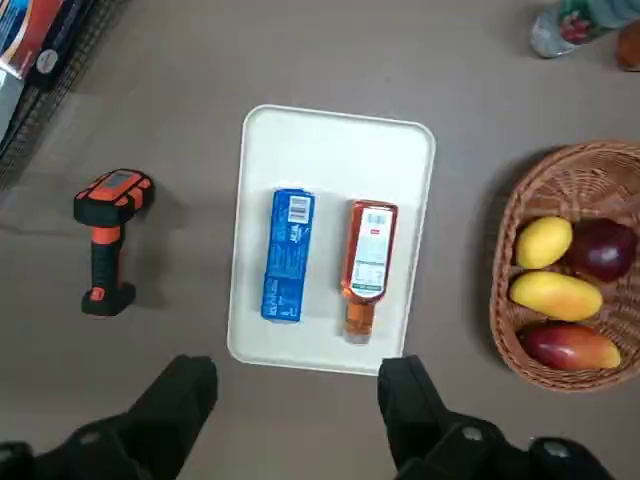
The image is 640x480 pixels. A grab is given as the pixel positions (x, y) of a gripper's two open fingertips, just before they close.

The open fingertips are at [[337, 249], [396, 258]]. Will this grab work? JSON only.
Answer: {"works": true}

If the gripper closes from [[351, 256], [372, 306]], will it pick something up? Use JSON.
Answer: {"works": false, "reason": "too_narrow"}

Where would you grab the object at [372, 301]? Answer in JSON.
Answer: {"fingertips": [[335, 270], [391, 277]]}

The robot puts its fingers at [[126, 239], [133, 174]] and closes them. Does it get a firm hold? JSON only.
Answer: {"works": false, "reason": "slips"}

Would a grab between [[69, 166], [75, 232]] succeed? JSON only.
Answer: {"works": false, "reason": "slips"}

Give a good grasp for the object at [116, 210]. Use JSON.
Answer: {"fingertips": [[75, 189], [143, 211]]}

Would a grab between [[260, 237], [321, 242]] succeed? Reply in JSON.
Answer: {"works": true}

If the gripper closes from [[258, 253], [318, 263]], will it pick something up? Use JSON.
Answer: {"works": true}

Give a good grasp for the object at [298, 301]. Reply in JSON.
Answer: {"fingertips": [[262, 250], [315, 257]]}

